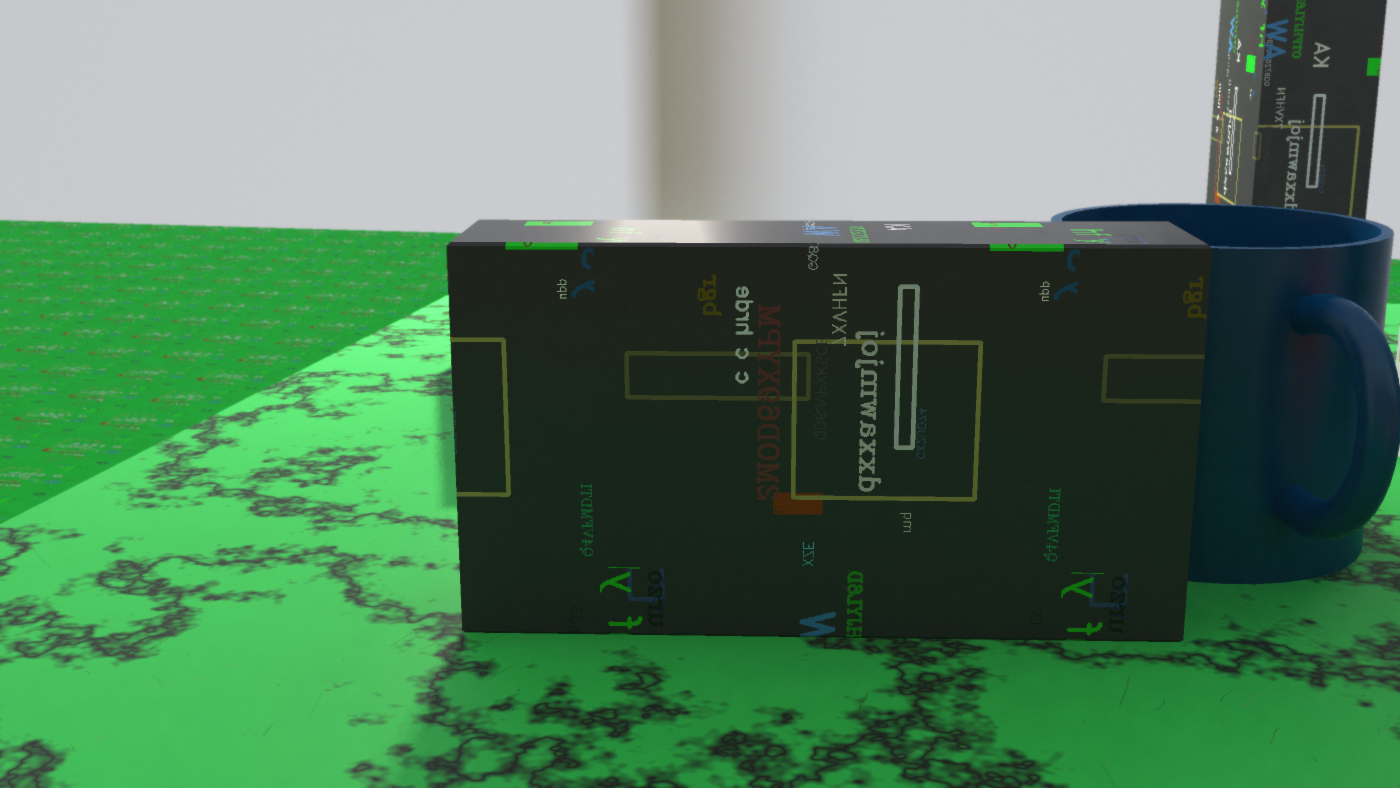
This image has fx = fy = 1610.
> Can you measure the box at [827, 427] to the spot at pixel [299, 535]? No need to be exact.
~172 mm
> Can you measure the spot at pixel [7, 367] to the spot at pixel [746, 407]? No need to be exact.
~3426 mm
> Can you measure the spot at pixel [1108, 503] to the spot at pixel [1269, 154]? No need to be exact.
~274 mm
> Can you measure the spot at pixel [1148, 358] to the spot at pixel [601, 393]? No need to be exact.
~125 mm
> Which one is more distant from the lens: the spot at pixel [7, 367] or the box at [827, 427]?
the spot at pixel [7, 367]
